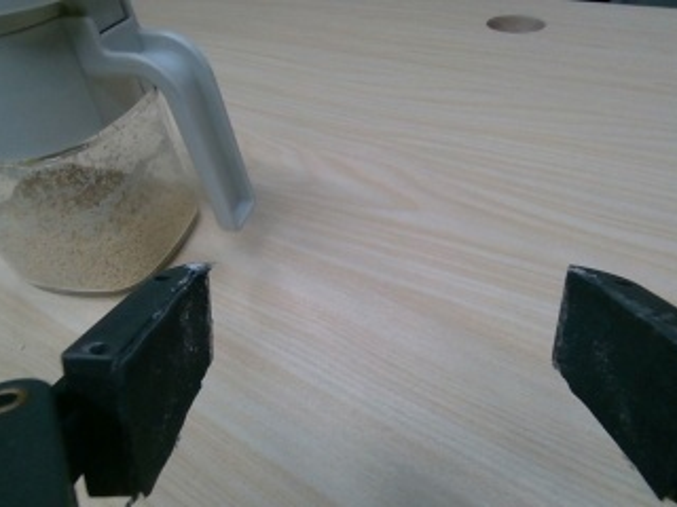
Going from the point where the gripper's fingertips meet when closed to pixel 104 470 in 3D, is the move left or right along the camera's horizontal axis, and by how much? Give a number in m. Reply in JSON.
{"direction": "left", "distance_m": 0.043}

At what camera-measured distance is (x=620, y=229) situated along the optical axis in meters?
0.200

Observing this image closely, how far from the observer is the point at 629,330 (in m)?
0.074

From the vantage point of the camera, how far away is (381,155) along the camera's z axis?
0.258 meters

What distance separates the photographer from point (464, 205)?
0.724ft

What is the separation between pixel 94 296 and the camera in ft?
0.634

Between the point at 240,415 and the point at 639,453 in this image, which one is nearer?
the point at 639,453

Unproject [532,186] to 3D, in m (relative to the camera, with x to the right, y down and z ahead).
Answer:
(0.096, -0.033, 0.228)

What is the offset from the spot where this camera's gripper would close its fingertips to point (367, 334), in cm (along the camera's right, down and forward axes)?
(0.2, 2.4, 5.7)

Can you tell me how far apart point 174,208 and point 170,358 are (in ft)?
0.447

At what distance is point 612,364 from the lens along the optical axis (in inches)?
3.07

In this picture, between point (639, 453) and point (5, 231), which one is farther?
point (5, 231)

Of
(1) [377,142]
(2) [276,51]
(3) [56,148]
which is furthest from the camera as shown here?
(2) [276,51]

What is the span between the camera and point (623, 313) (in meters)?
0.075

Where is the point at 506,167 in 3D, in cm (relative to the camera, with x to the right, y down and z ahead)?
(8.8, -4.5, 24.0)

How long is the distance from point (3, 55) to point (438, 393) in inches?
6.39

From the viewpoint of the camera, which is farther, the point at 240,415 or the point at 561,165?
the point at 561,165

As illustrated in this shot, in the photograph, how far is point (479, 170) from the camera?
9.49 inches

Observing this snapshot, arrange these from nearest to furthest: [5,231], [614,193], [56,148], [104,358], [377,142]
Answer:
[104,358]
[56,148]
[5,231]
[614,193]
[377,142]

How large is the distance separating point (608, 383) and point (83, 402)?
3.28 inches

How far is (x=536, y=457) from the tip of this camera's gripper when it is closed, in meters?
0.075

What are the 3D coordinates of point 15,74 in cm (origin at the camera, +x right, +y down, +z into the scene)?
(-9.1, -5.1, 12.9)

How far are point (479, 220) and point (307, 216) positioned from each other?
0.263 feet

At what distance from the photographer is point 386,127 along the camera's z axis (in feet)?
0.920

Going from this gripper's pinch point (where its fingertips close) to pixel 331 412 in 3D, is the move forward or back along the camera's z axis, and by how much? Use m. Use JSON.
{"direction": "forward", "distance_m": 0.035}

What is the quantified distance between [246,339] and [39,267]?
0.091 metres
